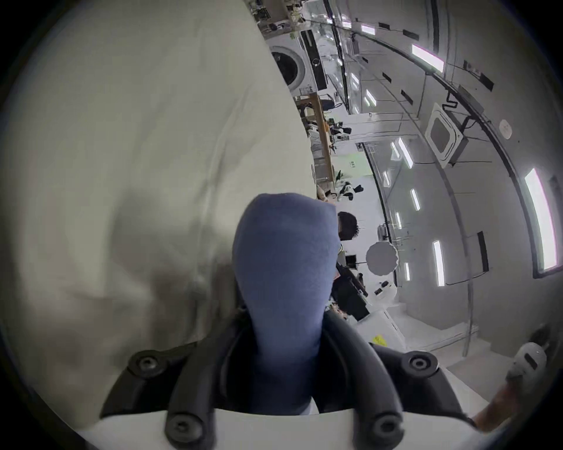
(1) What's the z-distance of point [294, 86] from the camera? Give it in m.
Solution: 1.11 meters, roughly.
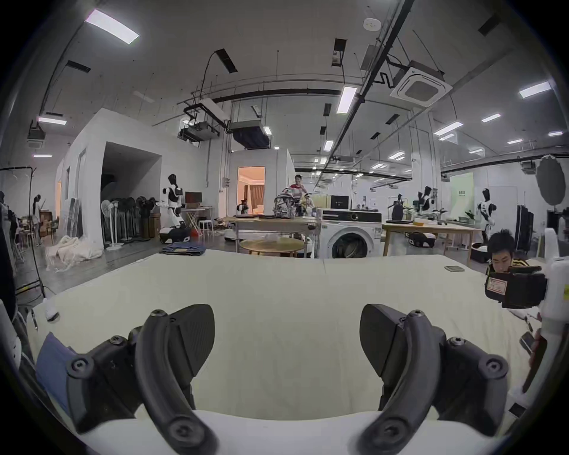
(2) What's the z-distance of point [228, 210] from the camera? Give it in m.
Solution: 6.60 meters, roughly.
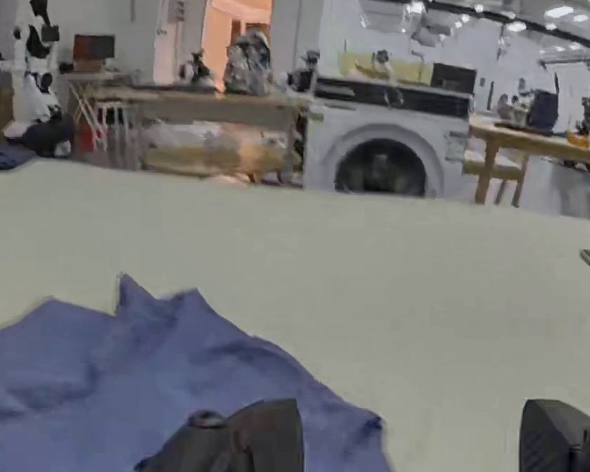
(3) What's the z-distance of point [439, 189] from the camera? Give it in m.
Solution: 1.44 meters, roughly.
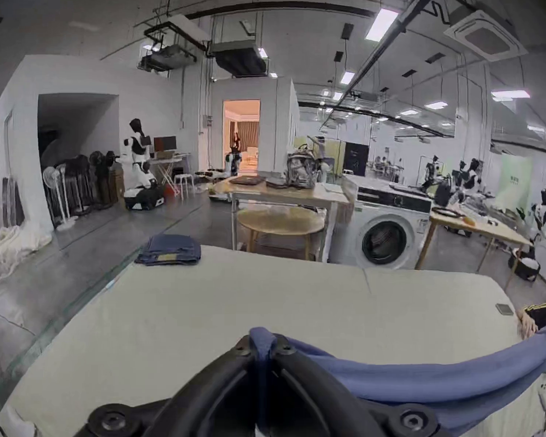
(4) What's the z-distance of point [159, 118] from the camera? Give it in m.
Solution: 4.59 meters, roughly.
